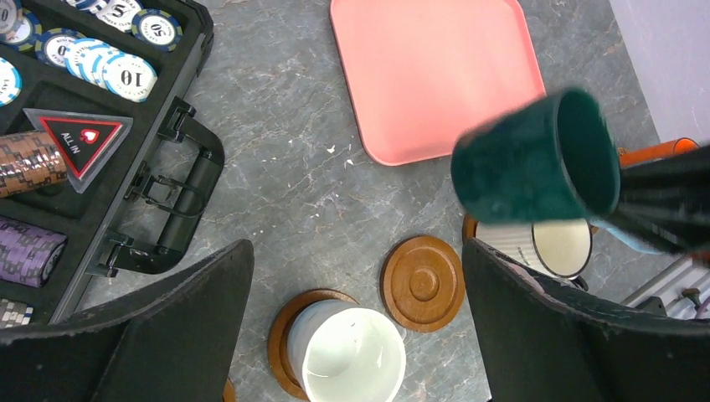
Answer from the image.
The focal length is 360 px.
In this image, the depth of point x=68, y=121 is roughly 10.9 inches.
A string stretched from point x=236, y=260 to point x=68, y=121 would measure 9.8 inches.
From where the picture was taken, point x=236, y=260 is about 5.1 inches away.
